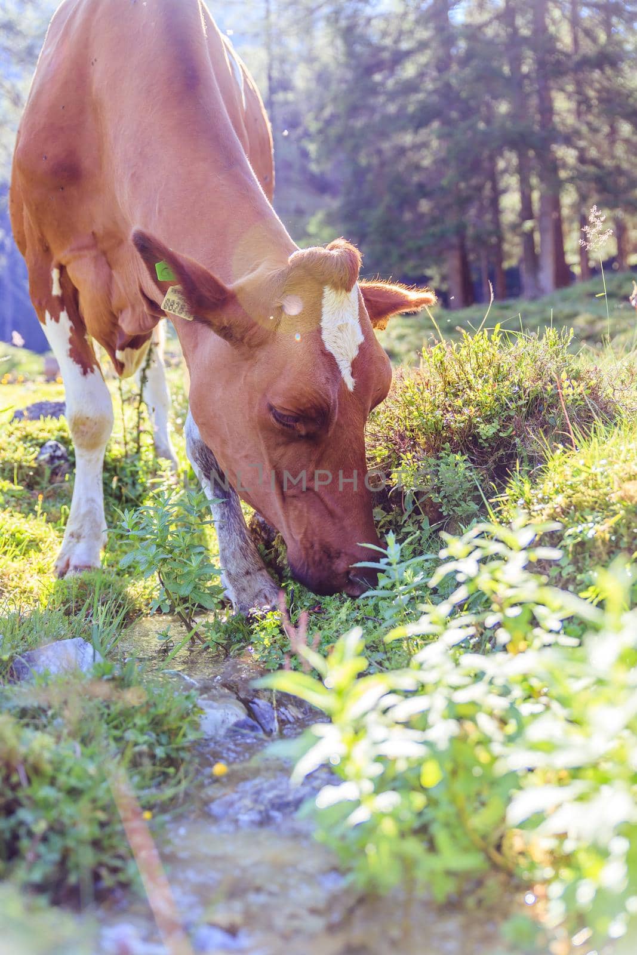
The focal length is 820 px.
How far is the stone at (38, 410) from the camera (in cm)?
594.1
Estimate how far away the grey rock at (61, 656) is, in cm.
247.3
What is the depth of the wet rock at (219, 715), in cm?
233.0
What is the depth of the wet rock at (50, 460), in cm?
501.6
